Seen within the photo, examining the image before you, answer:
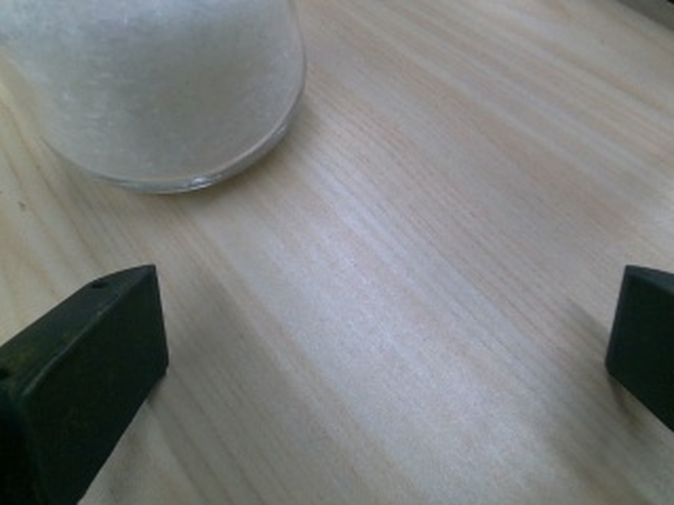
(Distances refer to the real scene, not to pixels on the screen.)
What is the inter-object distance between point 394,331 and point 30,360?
0.093 meters

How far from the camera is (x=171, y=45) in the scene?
110mm

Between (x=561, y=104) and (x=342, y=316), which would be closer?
(x=342, y=316)

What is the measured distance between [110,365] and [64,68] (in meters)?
0.076

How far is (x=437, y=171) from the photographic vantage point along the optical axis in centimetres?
16.1

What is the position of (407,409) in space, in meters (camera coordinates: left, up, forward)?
(-0.019, -0.043, 0.124)

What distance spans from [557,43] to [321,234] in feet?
0.440

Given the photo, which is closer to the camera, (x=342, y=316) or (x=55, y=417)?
(x=55, y=417)

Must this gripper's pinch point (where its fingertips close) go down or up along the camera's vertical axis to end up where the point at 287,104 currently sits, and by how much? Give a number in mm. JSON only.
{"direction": "up", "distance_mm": 54}

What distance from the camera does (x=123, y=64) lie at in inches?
4.33

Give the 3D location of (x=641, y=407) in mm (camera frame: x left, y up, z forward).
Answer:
(-83, -42, 123)

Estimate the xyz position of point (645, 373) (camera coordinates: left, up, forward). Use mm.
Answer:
(-59, -23, 86)

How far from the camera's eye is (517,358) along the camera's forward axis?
13.0 centimetres

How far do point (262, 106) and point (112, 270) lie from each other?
0.070m

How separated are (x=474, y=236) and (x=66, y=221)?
0.444ft

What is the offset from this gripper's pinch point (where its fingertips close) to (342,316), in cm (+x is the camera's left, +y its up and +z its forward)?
(0.9, -1.3, 2.4)

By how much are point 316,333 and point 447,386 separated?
40 millimetres

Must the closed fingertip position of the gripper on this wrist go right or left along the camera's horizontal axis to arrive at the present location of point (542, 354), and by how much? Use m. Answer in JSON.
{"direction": "right", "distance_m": 0.048}

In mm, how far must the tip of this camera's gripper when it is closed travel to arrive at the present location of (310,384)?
39

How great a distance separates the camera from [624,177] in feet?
0.518

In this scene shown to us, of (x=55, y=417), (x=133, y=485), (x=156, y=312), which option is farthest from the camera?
(x=133, y=485)

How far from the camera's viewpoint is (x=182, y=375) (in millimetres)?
129

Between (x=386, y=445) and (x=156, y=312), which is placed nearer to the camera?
(x=156, y=312)

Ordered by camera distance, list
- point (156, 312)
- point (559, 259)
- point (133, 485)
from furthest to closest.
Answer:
point (559, 259) → point (133, 485) → point (156, 312)

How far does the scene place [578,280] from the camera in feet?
0.461

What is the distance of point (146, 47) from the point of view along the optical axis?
0.109 m

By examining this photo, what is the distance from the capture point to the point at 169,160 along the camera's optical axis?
135 mm
